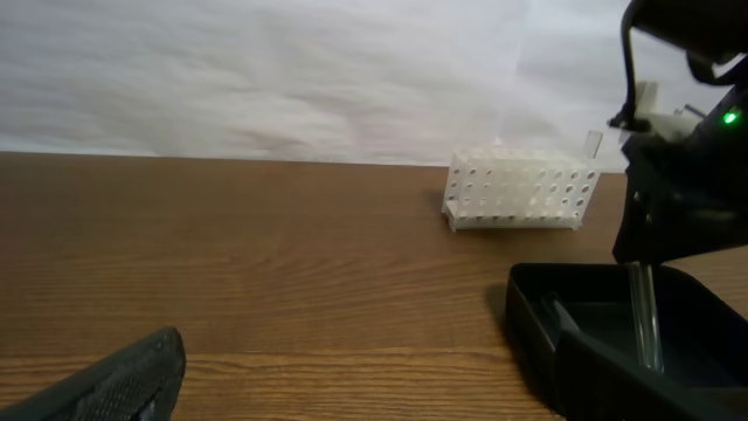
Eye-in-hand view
Prompt: how wide would u say the white perforated plastic rack is
Response: Approximately 9.9 centimeters

Prompt: Longest side of the white perforated plastic rack — how long?
Response: Approximately 18.7 centimeters

Prompt: How far into the scene is the white perforated plastic rack, counting from the camera?
Response: Approximately 46.3 centimeters

